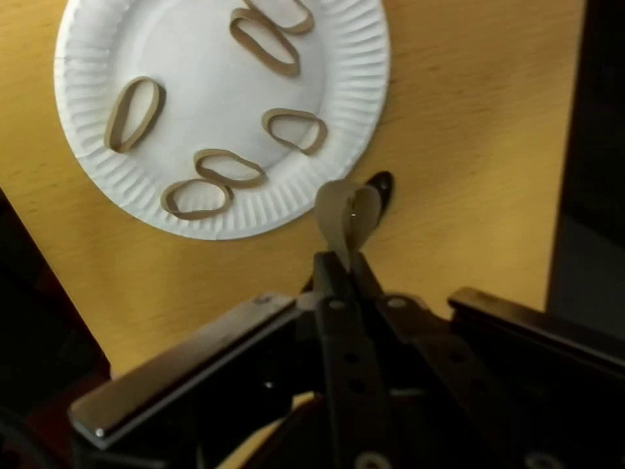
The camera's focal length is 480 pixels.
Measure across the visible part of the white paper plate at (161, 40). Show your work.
Physical span ≈ 22.6 cm
Edge pixels: (60, 119), (377, 119)
Apparent span = 377 - 60 = 317 px
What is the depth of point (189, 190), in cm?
36.4
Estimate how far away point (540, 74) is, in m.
0.400
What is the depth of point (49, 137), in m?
0.322
